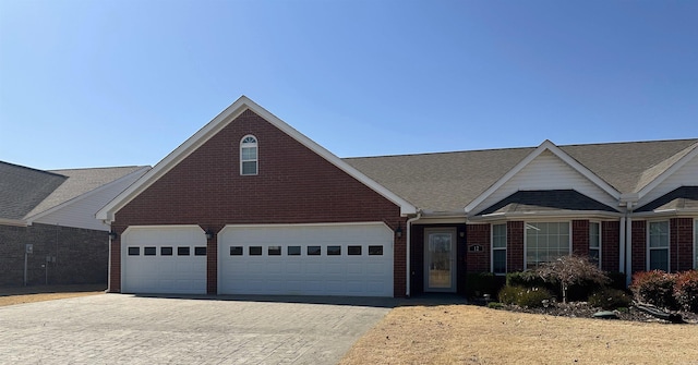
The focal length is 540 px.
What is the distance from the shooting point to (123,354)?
9516 mm

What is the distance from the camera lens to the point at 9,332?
1179 cm

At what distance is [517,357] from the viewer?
28.8 feet

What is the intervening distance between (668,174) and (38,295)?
22255 millimetres

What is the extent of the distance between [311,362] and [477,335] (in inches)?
148

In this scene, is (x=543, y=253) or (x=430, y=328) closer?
(x=430, y=328)

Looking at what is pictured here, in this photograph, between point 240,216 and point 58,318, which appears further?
point 240,216

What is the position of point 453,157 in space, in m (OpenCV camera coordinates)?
(4.56, -1.10, 23.80)

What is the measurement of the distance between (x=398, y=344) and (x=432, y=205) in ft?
31.6

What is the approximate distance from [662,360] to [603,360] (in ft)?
2.88

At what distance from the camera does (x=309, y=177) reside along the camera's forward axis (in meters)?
18.8

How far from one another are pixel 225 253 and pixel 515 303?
33.1 ft

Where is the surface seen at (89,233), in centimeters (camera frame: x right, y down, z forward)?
(-1335, 264, 2802)

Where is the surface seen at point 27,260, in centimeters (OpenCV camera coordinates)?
(-1454, 356, 2461)

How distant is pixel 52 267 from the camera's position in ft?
84.7

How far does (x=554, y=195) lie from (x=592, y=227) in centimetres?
152

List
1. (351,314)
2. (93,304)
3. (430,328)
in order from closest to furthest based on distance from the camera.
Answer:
(430,328), (351,314), (93,304)

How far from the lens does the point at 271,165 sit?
1912 cm

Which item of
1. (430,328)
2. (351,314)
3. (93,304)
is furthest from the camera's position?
(93,304)

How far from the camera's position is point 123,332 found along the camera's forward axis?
11625 millimetres

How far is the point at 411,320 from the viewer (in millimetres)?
12875

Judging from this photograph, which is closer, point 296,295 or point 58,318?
point 58,318

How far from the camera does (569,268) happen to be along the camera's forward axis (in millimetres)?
14961
